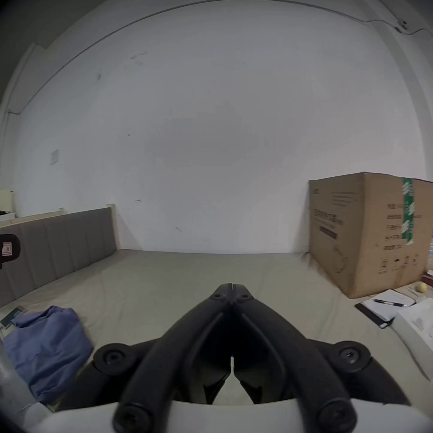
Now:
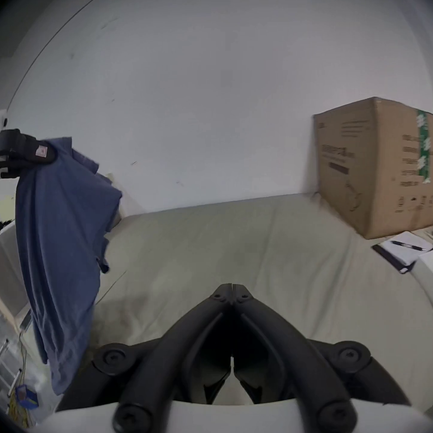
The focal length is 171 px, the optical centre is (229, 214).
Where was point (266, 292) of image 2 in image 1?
hidden
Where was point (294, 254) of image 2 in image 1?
[281, 309]
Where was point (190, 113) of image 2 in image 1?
[200, 165]
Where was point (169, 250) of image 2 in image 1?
[163, 292]
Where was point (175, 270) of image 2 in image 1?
[168, 312]
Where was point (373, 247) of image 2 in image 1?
[355, 305]
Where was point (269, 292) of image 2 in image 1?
hidden
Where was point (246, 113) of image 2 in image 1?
[250, 173]
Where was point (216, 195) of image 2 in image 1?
[211, 246]
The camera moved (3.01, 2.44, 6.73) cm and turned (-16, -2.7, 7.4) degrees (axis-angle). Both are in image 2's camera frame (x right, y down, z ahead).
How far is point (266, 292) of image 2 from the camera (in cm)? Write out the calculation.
In image 1: hidden, so can't triangulate
Depth ≈ 40.7 cm
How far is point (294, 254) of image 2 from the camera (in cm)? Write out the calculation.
In image 1: (281, 309)
Lens distortion: too large to triangulate
Depth ≈ 52.6 cm
